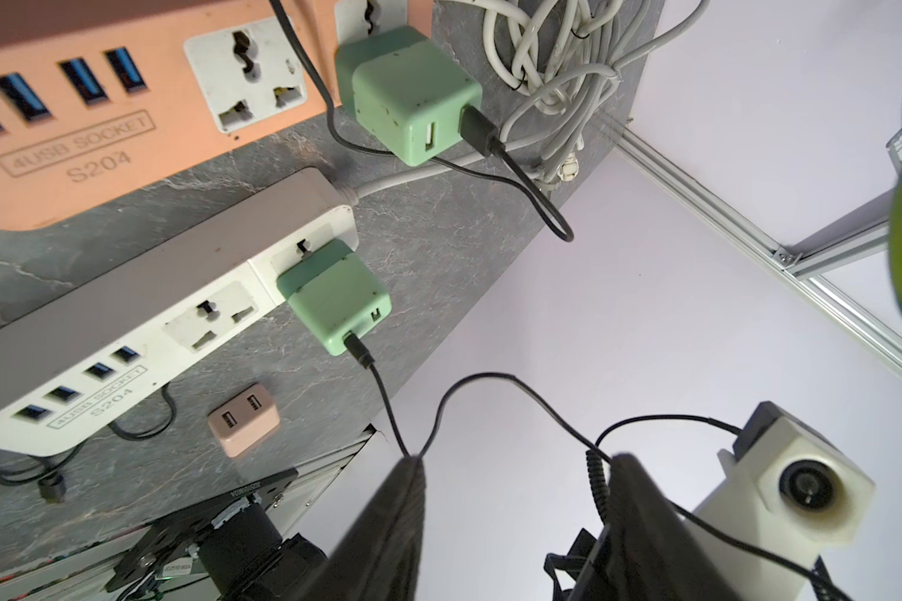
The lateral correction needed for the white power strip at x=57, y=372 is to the left.
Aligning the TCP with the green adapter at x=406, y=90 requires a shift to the left.
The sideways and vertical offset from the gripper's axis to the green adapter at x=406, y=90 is 38 millimeters to the left and 69 millimeters up.
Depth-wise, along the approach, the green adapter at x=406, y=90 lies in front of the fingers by 96 millimeters.
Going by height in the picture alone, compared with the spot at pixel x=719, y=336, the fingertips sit lower.
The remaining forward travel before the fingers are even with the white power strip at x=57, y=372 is 54 millimeters.
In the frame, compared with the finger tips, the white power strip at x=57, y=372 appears higher.
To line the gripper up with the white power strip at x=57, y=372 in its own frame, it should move 173 millimeters to the left and 21 millimeters down.
